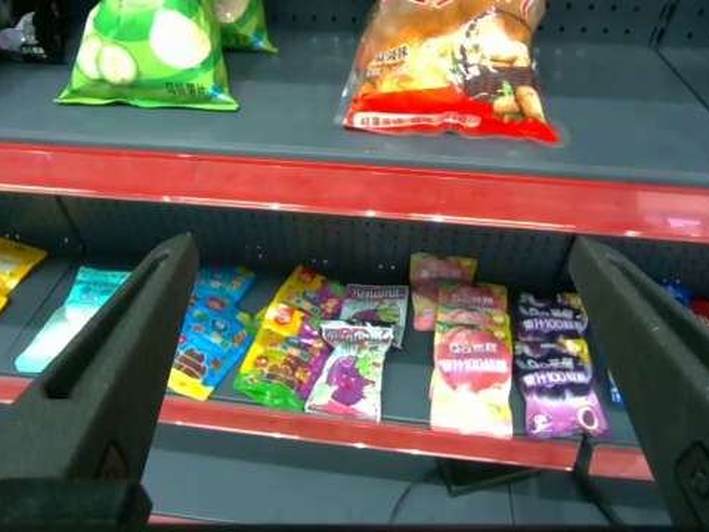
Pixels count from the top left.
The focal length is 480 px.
Q1. Tell me the distance from the viewpoint to the surface at x=367, y=303.
A1. 78.3 cm

Q2. Which is the more distant of the surface at x=393, y=377 and the surface at x=117, y=121?
A2. the surface at x=393, y=377

Q3. What depth does the camera see the surface at x=272, y=62 at?
A3. 52.2 cm

